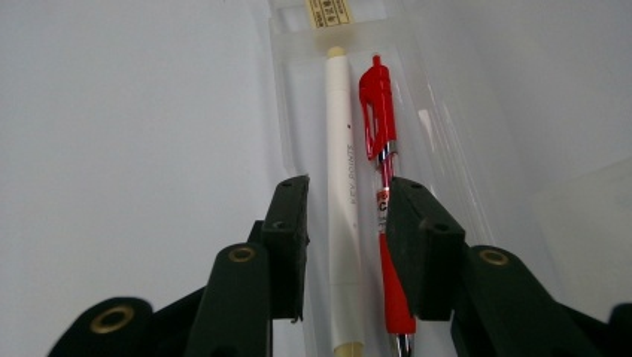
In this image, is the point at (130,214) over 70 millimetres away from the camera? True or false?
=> True
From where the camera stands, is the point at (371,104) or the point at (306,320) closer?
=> The point at (306,320) is closer to the camera.
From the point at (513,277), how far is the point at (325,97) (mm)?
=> Close to 131 millimetres.
